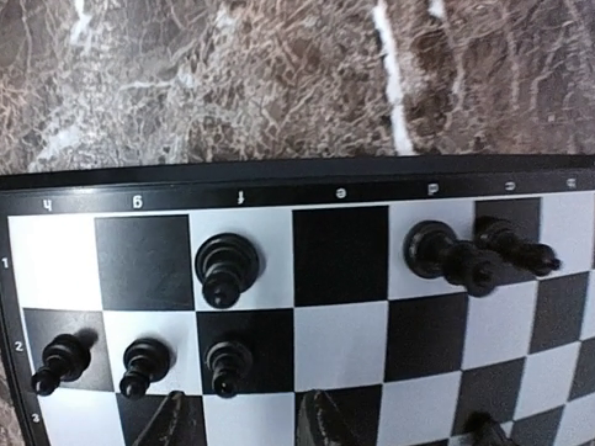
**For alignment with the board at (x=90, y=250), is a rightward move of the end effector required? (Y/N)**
N

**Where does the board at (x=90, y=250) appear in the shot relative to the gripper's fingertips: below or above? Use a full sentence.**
The board at (x=90, y=250) appears above the gripper's fingertips in the shot.

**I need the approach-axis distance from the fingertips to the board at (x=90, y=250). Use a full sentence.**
The forward offset of the board at (x=90, y=250) from the gripper's fingertips along the gripper's pointing direction is 48 mm.

